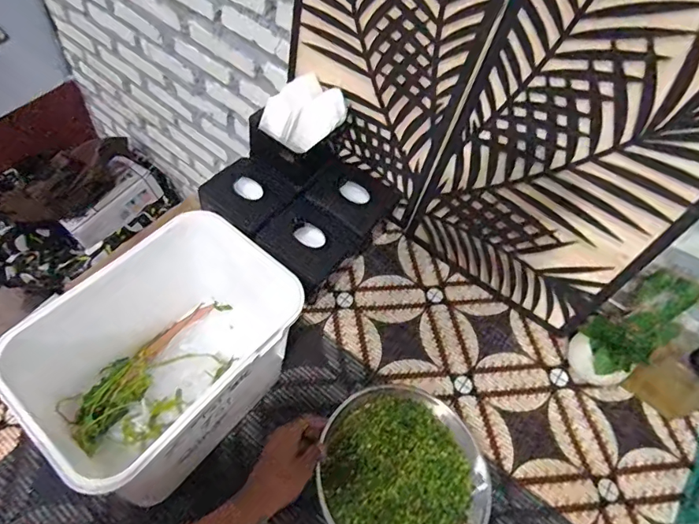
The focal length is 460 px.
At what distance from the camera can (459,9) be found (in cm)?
55.3

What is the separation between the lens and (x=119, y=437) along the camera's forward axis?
559mm

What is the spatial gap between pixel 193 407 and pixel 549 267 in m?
0.528

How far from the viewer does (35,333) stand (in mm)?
465

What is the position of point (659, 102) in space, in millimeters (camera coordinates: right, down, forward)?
(324, -169, 504)

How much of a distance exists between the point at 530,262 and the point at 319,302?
0.324 metres

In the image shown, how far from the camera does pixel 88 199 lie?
1.337 metres

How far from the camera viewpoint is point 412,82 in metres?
0.648

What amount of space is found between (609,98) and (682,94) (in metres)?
0.065

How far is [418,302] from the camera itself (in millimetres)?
775

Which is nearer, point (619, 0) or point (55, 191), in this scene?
point (619, 0)

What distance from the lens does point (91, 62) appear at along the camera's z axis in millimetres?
1308

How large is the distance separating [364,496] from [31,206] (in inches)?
49.24

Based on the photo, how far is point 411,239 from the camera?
843mm

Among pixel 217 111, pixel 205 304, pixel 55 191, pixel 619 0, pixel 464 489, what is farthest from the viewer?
pixel 55 191

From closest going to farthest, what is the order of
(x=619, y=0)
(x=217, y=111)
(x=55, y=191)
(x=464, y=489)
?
(x=619, y=0)
(x=464, y=489)
(x=217, y=111)
(x=55, y=191)

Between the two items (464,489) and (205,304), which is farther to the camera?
(205,304)

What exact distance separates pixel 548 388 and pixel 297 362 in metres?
0.372

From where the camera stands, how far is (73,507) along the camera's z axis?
0.535 metres

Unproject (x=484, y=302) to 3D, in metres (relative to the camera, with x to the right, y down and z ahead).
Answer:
(0.218, 0.065, 0.789)

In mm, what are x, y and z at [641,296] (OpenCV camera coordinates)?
(386, 44, 656)

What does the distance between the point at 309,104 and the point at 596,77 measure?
15.60 inches

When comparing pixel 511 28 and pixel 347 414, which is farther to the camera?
pixel 347 414
